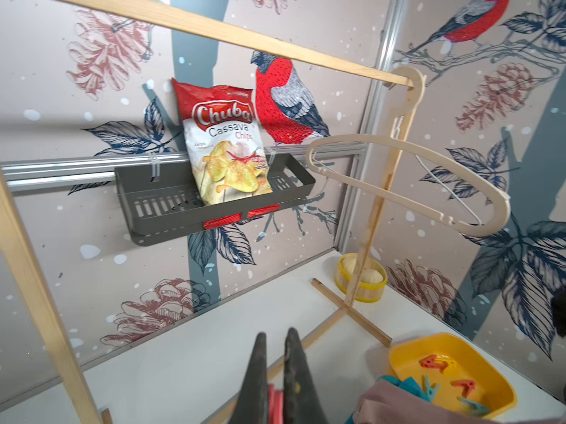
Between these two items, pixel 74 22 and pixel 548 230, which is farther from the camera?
pixel 548 230

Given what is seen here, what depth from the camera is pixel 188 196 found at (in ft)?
1.548

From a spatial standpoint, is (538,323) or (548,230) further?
(538,323)

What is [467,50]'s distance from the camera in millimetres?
652

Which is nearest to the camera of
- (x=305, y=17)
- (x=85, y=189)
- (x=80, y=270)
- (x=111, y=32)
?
(x=111, y=32)

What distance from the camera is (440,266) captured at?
814 millimetres

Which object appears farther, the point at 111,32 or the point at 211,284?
the point at 211,284

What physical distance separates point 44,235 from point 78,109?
0.221 metres

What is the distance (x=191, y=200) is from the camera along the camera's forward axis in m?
0.468

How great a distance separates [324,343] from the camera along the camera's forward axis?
0.642 m

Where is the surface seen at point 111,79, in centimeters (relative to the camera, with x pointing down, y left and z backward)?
(-21.2, 29.4, -38.8)

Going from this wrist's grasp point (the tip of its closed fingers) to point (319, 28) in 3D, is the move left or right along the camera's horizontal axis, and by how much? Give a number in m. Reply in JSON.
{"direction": "right", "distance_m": 0.098}

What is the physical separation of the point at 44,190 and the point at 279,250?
65.0 centimetres

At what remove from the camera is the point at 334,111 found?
782 mm

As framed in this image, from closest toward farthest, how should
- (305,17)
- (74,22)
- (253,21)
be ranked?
(74,22) < (253,21) < (305,17)

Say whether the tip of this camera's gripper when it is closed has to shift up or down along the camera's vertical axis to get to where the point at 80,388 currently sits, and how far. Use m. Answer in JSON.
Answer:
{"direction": "down", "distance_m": 0.102}

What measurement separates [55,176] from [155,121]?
18.7cm

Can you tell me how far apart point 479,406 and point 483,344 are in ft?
0.936

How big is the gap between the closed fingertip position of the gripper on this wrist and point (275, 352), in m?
0.572

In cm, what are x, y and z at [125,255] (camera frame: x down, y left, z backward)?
(9.1, 35.3, -51.6)

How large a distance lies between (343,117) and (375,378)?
712mm

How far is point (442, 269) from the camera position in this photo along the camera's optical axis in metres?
0.811

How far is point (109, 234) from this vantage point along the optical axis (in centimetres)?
47.8

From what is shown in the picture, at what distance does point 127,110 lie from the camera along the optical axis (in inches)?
16.52

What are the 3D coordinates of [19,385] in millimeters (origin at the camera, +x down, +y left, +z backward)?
(325, 527, -453)

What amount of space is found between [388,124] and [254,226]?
18.10 inches

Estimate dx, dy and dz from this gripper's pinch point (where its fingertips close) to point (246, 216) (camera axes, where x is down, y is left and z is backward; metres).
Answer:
(-0.040, 0.071, -0.387)
